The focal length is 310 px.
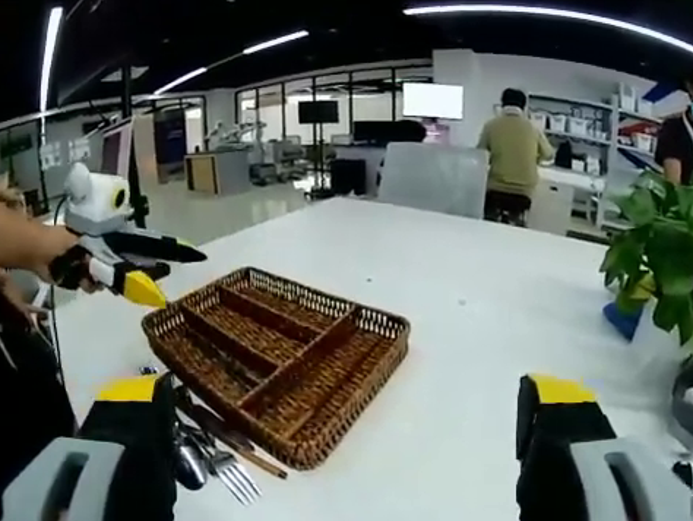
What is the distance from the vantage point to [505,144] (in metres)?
1.924

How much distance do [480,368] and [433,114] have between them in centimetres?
300.7

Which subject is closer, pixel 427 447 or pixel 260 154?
pixel 427 447

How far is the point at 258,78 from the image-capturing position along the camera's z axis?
5613 mm

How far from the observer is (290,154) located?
566.7 centimetres

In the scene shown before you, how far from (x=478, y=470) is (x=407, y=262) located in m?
0.521

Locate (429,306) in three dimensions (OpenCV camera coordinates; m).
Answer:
(0.151, 0.084, 0.547)

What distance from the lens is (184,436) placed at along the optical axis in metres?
0.279

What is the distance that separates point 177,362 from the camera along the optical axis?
35.3 centimetres

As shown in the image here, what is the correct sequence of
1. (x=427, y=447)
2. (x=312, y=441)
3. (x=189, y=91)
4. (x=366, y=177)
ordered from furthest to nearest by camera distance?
(x=189, y=91), (x=366, y=177), (x=427, y=447), (x=312, y=441)

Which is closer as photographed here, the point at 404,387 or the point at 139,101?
the point at 404,387

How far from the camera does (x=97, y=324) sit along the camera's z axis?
18.08 inches

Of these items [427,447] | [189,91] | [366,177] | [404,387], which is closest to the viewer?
[427,447]

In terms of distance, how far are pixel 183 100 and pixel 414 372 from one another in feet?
22.872

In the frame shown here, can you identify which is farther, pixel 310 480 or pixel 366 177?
pixel 366 177

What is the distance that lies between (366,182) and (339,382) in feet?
15.231

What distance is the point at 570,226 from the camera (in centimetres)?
225.5

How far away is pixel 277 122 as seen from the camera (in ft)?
19.448

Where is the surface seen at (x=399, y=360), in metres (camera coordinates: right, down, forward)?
(0.074, 0.138, 0.407)

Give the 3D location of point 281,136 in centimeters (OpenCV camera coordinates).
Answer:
(-133.7, -254.7, 593.1)

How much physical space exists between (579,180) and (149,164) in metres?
6.981

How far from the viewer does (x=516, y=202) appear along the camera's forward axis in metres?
2.038

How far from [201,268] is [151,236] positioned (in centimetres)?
37.9
